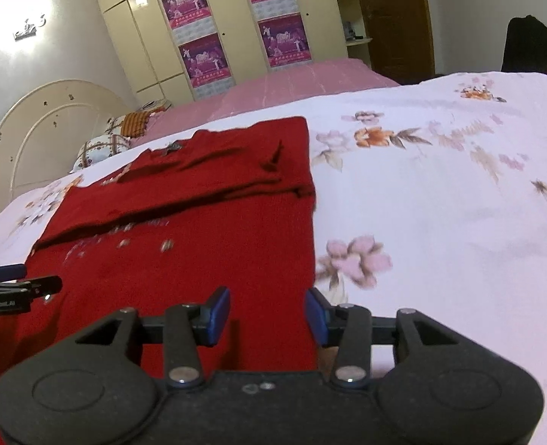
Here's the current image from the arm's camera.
Query: Find the sweater. Give the pixel, then the depth in centimetres. (Use "unknown" if it's out of view.)
Result: x=185, y=235, 24 centimetres
Query: Does the photo show a pale pink floral bedsheet? (yes/no)
Result: yes
Query: Check if the spot at x=441, y=56 is closer to camera than the spot at x=329, y=166. (yes/no)
Result: no
